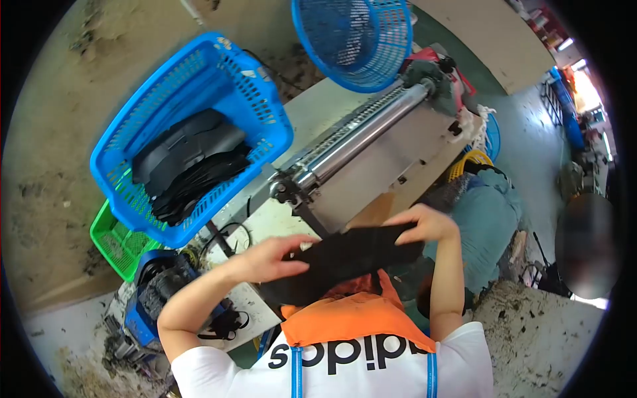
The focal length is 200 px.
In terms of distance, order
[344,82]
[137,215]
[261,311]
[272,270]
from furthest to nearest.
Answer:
[261,311] → [344,82] → [137,215] → [272,270]

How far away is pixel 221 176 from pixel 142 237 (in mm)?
531

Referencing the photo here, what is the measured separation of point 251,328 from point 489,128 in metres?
2.06

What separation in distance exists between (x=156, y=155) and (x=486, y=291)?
2350mm

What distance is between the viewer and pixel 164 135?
488 mm

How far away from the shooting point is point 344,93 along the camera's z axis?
2.173ft

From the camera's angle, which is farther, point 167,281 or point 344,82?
point 344,82

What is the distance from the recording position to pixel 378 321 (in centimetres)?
21.8

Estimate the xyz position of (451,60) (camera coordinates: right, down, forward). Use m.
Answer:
(0.347, -0.358, 0.310)

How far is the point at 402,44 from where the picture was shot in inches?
21.88

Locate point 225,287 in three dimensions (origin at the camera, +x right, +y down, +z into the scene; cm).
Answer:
(-12.6, 12.1, 26.6)

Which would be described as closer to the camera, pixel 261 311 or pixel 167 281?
pixel 167 281

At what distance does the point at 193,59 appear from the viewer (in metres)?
0.37

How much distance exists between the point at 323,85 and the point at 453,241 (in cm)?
65.6

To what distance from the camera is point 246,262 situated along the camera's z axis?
0.27m

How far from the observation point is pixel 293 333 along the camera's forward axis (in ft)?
0.76

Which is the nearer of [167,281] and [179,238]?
[167,281]

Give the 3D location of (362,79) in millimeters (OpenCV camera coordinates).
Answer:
(189, -452, 612)

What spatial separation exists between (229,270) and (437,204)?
0.96 metres

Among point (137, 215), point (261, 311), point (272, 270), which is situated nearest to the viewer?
point (272, 270)

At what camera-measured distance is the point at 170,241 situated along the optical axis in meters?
0.49

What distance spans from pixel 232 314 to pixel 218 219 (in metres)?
0.33

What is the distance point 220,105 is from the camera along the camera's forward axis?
537mm
